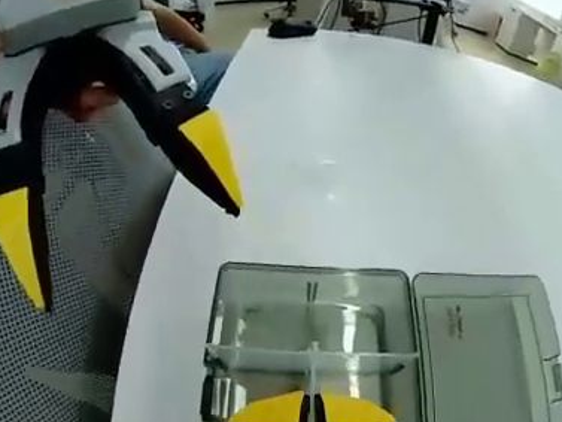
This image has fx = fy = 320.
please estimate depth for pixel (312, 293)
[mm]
I'd say 204 millimetres.
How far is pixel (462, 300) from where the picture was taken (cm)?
The depth is 18.0 centimetres.
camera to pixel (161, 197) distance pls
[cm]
30.5 centimetres, roughly.
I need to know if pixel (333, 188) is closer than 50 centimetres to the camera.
Yes
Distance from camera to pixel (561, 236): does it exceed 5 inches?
Yes
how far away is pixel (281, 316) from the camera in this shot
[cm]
That's 21.0 centimetres.
